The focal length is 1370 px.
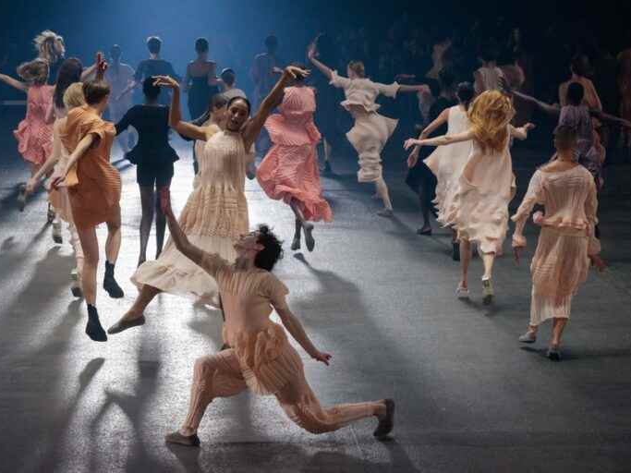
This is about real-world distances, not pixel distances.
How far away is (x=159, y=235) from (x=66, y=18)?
2809 cm

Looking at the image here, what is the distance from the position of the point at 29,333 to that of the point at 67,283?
73.5 inches

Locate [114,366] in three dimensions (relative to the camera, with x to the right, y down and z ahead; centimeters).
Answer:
(-130, 84, 879)

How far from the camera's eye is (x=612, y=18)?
92.4 feet

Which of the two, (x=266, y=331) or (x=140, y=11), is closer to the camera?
(x=266, y=331)

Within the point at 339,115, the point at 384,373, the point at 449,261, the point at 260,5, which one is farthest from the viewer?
the point at 260,5

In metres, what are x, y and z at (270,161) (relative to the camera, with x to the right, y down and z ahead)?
(-0.44, -0.74, 13.36)

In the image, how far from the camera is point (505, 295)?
1118 cm

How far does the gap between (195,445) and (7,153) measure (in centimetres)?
1618

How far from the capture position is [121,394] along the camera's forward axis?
8155mm

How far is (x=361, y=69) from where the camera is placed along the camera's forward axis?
15.6 metres

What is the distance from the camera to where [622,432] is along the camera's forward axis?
24.5ft

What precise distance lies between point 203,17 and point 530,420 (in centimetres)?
3419

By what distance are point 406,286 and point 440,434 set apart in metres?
4.13

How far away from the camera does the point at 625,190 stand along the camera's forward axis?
59.4 ft

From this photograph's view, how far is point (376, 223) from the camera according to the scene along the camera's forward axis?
15.1 meters

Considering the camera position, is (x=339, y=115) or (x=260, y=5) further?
(x=260, y=5)

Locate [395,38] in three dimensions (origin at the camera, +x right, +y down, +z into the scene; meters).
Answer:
(1.69, -4.16, 28.67)

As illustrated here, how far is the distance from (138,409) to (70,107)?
116 inches

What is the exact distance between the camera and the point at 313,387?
8.33m

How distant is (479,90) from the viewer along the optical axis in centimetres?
1799

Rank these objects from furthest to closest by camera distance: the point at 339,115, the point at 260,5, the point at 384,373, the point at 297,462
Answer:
the point at 260,5 > the point at 339,115 > the point at 384,373 > the point at 297,462

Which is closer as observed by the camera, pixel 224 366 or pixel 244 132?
pixel 224 366
